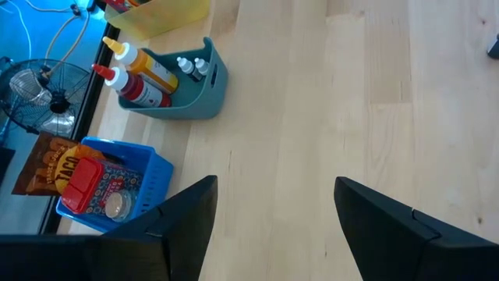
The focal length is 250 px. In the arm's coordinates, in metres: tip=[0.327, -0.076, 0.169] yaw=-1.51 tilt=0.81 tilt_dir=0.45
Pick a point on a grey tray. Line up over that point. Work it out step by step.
Grey tray: pixel (187, 89)
Where the gripper would land: (325, 220)
Gap right in the picture ≈ -0.188 m
Gap up in the picture ≈ 0.205 m
Picture right, in the arm's axes = (cos(yaw), sin(yaw)) = (cos(-1.51), sin(-1.51)) = (0.061, -0.998)
Picture up, in the arm's axes = (-sin(yaw), cos(yaw)) = (0.998, 0.061)
Move = gap right × picture right + gap up × picture up = -0.188 × (0.061, -0.998) + 0.205 × (0.998, 0.061) = (0.193, 0.200) m
Target = tip + move = (0.327, -0.076) + (0.193, 0.200) = (0.520, 0.124) m
Length of the move = √(0.193² + 0.200²) = 0.278 m
Lined up to begin with (within 0.02 m)? 0.278 ≥ 0.02, so no
